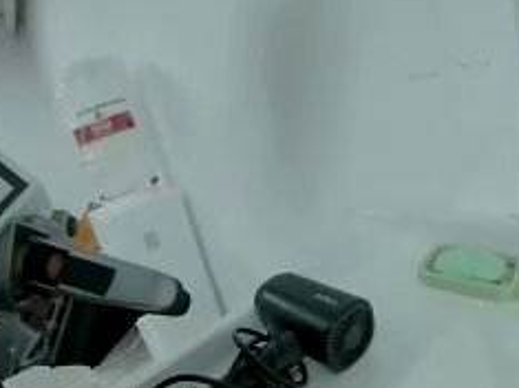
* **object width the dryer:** 6 cm
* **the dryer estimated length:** 13 cm
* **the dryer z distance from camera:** 30 cm
